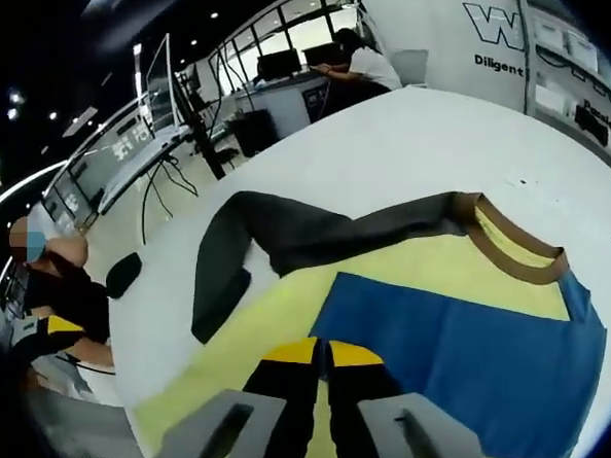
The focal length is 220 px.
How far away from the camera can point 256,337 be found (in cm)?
15.9

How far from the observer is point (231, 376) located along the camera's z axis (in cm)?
13.8

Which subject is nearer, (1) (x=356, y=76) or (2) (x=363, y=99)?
(1) (x=356, y=76)

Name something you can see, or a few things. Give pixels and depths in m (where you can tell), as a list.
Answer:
- blue sleeve [469,349]: 0.102 m
- brown collar [515,253]

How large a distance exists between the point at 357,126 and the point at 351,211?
0.292m

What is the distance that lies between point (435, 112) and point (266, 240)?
526 millimetres

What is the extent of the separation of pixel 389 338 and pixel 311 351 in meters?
0.074

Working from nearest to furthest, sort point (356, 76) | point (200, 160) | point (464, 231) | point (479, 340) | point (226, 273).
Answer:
point (479, 340), point (464, 231), point (226, 273), point (356, 76), point (200, 160)

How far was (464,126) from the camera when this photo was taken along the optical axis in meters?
0.347

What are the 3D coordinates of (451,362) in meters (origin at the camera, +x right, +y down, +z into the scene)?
(0.099, 0.090, 0.102)

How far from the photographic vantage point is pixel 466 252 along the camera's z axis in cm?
15.4

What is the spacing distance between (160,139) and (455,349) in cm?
61.0

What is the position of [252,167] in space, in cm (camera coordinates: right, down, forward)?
(-10.6, -12.4, 41.3)

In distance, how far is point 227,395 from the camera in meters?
0.052

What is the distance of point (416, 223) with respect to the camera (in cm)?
18.4

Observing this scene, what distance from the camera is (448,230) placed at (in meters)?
0.175

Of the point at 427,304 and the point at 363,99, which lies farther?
the point at 363,99

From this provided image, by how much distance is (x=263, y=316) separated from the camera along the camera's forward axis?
17.1 centimetres
